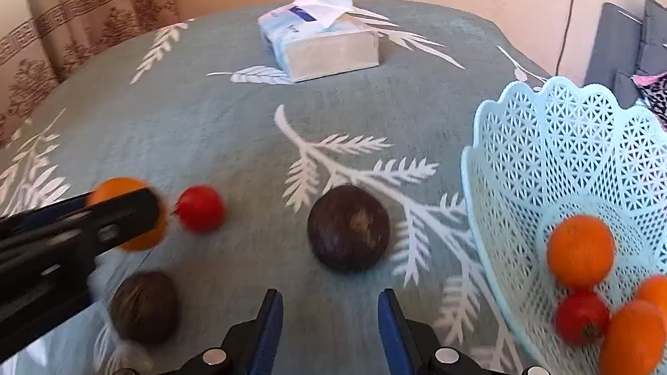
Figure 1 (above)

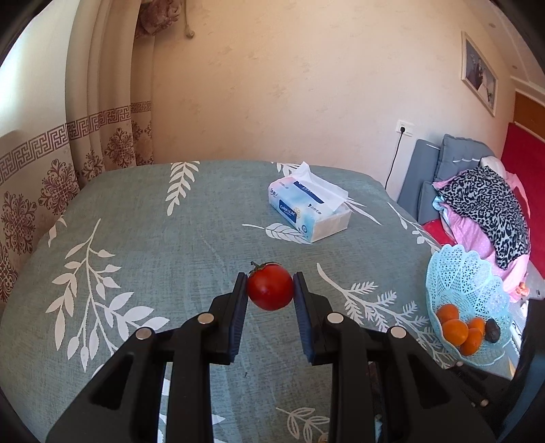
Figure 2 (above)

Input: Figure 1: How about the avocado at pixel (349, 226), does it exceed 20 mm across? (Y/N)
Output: Y
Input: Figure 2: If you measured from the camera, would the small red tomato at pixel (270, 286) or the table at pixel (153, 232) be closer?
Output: the small red tomato
